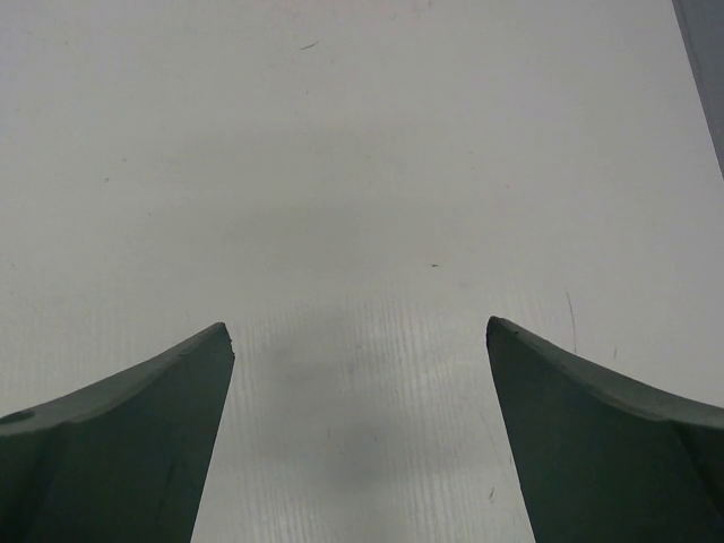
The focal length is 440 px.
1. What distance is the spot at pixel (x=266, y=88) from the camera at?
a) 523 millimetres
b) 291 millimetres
b) 291 millimetres
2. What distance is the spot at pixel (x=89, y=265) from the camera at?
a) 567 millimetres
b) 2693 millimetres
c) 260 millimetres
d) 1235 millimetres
c) 260 millimetres
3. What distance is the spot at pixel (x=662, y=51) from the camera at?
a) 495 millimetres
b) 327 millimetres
b) 327 millimetres
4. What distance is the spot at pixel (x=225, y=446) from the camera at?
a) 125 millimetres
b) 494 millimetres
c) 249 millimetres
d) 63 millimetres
c) 249 millimetres
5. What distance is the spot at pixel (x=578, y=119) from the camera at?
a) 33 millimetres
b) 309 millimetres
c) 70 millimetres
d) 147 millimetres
b) 309 millimetres
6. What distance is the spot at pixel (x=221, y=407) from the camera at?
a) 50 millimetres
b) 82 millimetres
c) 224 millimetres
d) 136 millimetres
d) 136 millimetres
